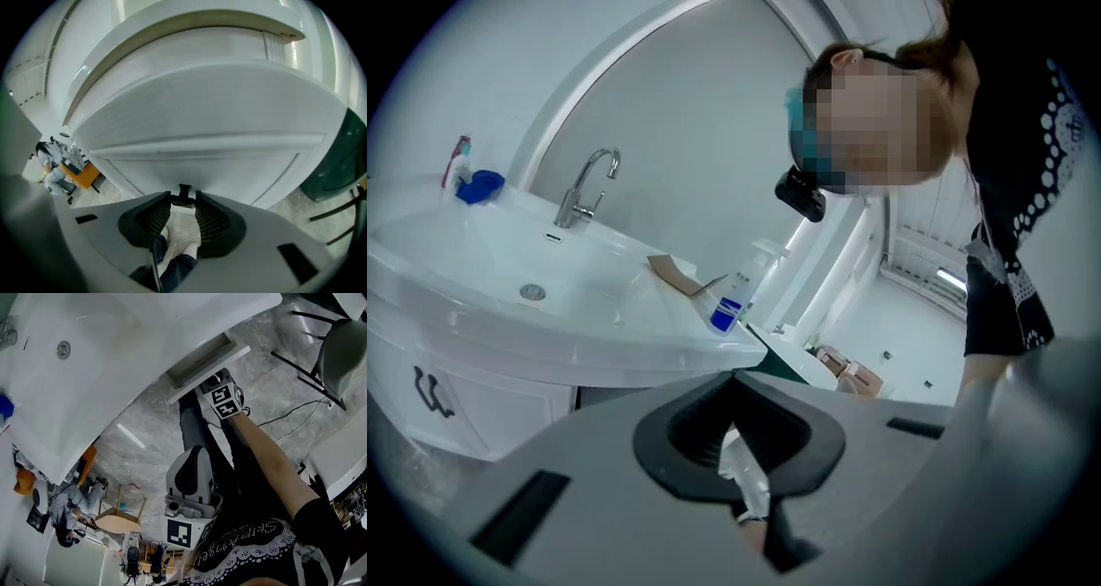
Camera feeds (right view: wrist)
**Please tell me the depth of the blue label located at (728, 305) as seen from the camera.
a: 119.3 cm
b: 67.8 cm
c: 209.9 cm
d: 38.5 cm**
d

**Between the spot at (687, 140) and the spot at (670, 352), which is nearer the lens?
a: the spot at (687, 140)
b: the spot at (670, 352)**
b

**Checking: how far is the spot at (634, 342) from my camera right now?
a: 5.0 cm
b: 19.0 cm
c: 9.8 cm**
b

